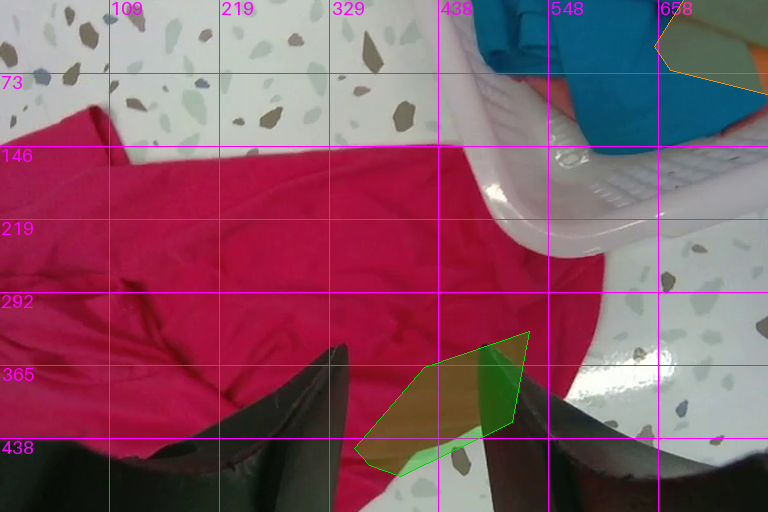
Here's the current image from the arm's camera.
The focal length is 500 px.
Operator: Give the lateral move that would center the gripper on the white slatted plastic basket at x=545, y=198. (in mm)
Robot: right: 62 mm
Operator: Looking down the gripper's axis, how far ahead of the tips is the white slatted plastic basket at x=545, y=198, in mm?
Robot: 101 mm
